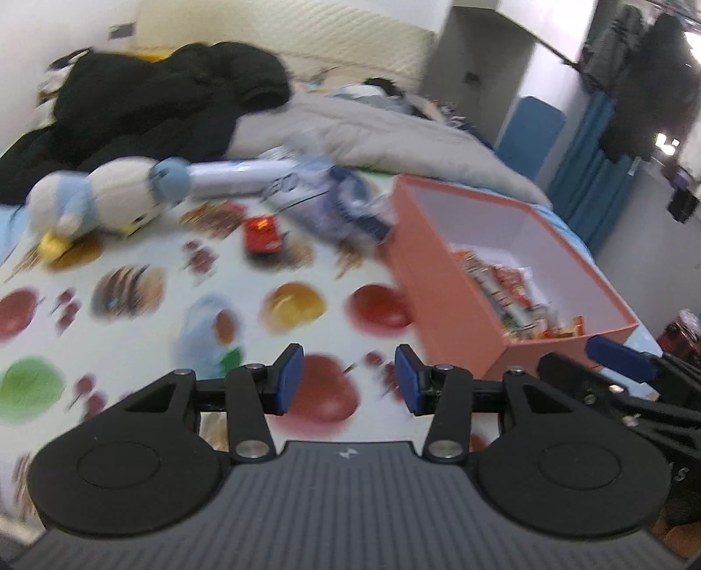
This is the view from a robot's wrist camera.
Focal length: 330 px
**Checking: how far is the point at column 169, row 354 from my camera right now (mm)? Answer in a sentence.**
The distance between the lens and the point at column 169, row 354 is 291mm.

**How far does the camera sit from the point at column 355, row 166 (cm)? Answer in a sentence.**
The z-distance from the camera to the point at column 355, row 166 is 75.4cm.

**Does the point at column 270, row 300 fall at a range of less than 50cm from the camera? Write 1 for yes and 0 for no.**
1

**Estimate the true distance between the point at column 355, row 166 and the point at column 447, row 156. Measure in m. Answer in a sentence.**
The distance of the point at column 355, row 166 from the point at column 447, row 156 is about 0.273m.

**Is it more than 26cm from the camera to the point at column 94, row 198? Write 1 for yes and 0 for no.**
1

